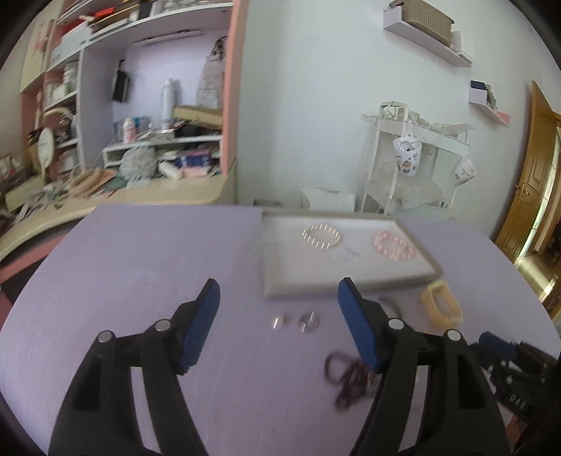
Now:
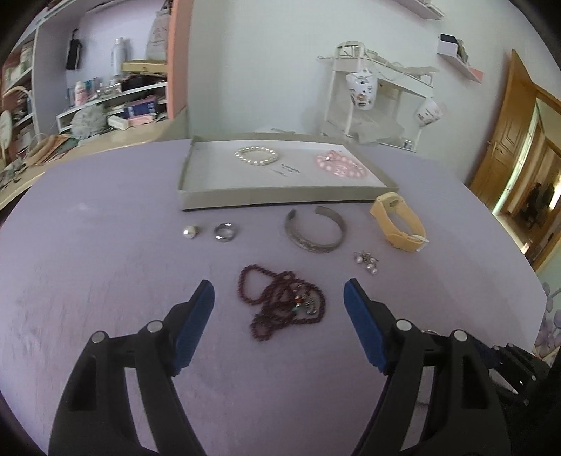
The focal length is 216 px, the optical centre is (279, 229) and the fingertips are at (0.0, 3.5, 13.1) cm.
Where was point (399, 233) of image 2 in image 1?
[442, 316]
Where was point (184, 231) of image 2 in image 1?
[273, 322]
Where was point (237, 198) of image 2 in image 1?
[316, 290]
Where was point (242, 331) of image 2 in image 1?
[328, 405]
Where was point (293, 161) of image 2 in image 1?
[354, 243]
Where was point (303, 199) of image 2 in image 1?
[368, 290]
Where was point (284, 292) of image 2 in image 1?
[358, 375]
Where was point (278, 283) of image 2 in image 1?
[354, 368]
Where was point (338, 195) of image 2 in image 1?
[396, 285]
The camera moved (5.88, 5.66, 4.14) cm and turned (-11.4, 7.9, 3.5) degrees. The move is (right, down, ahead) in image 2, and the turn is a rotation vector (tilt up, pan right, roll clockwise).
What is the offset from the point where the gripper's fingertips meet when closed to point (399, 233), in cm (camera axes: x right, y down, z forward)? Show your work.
Match in image 1: (442, 316)
Lens distortion: too large to triangulate
Depth by eye ≈ 21.7 cm
Right of the camera ≈ 13.5 cm
Down from the camera ≈ 0.5 cm
Offset = (right, down, depth) − fingertips = (13.5, 0.5, 21.7) − (0.0, 3.5, 13.1) = (13.5, -3.0, 8.6) cm
Is that point where the fingertips would close? no
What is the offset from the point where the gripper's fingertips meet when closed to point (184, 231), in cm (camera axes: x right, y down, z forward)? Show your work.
Match in image 1: (273, 322)
Lens distortion: too large to triangulate
Depth by eye ≈ 19.6 cm
Right of the camera ≈ -9.3 cm
Down from the camera ≈ 0.2 cm
Offset = (right, down, depth) − fingertips = (-9.3, 0.2, 19.6) − (0.0, 3.5, 13.1) = (-9.3, -3.3, 6.5) cm
Is that point where the fingertips would close? no
